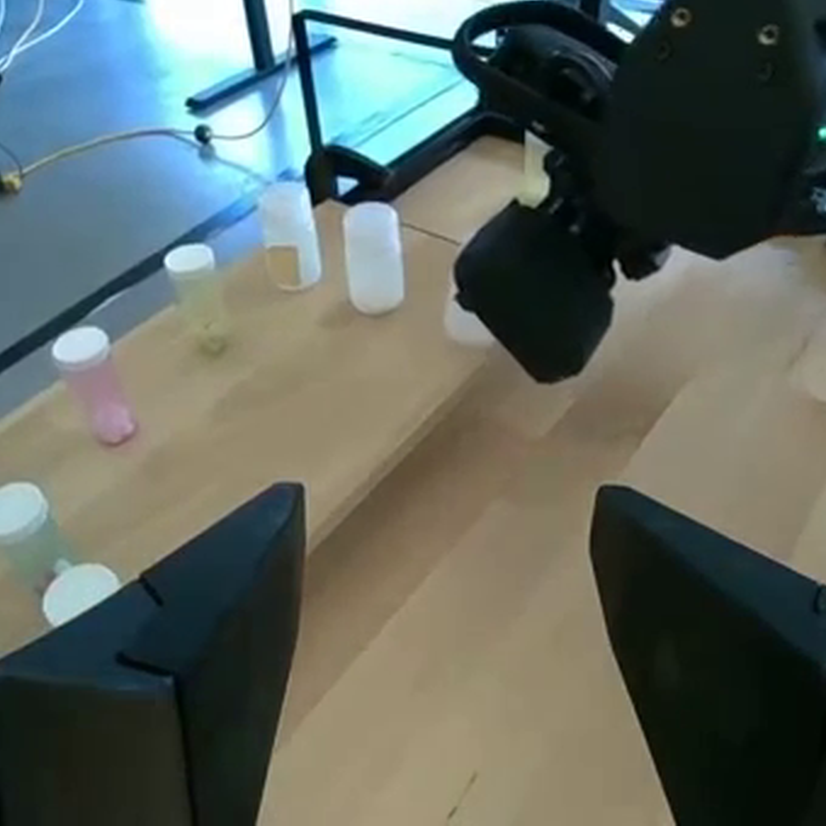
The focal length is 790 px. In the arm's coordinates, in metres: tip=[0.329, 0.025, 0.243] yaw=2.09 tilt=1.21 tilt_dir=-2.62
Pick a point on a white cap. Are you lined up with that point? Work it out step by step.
White cap: at (15, 508)
Spot straight below the gripper: below the picture
Gap right in the picture ≈ -0.156 m
Gap up in the picture ≈ 0.135 m
Picture right, in the arm's axes = (cos(yaw), sin(yaw)) = (cos(2.09), sin(2.09)) = (-0.496, 0.868)
Picture up, in the arm's axes = (-sin(yaw), cos(yaw)) = (-0.868, -0.496)
Move = gap right * picture right + gap up * picture up = -0.156 * (-0.496, 0.868) + 0.135 * (-0.868, -0.496) = (-0.040, -0.202) m
New position = tip + move = (0.329, 0.025) + (-0.040, -0.202) = (0.289, -0.177) m
Distance to move = sqrt((-0.040)^2 + (-0.202)^2) = 0.206 m
Lined up (within 0.02 m)? 0.206 >= 0.02, so no
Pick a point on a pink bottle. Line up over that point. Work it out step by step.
Pink bottle: at (81, 351)
Spot straight below the gripper: below the picture
Gap right in the picture ≈ -0.156 m
Gap up in the picture ≈ 0.232 m
Picture right, in the arm's axes = (cos(yaw), sin(yaw)) = (cos(2.09), sin(2.09)) = (-0.496, 0.868)
Picture up, in the arm's axes = (-sin(yaw), cos(yaw)) = (-0.868, -0.496)
Move = gap right * picture right + gap up * picture up = -0.156 * (-0.496, 0.868) + 0.232 * (-0.868, -0.496) = (-0.124, -0.250) m
New position = tip + move = (0.329, 0.025) + (-0.124, -0.250) = (0.205, -0.225) m
Distance to move = sqrt((-0.124)^2 + (-0.250)^2) = 0.279 m
Lined up before moving (within 0.02 m)? 0.279 >= 0.02, so no
